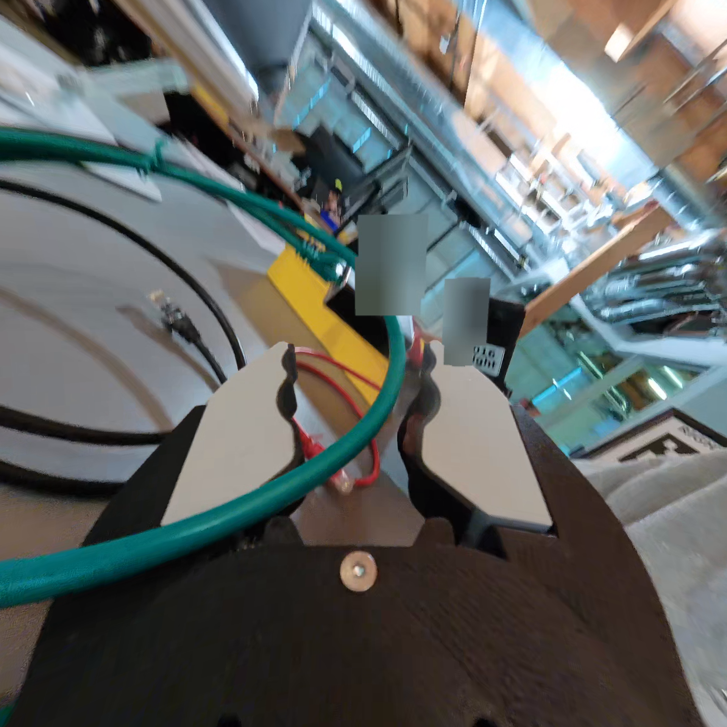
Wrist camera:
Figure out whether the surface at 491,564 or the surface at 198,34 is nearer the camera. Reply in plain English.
The surface at 491,564 is closer to the camera.
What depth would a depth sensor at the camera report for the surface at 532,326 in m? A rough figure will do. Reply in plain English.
Its depth is about 2.8 m.
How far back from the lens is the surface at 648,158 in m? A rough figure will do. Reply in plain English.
Estimated at 2.0 m.
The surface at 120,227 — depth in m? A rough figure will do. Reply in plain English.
It's about 0.2 m away.
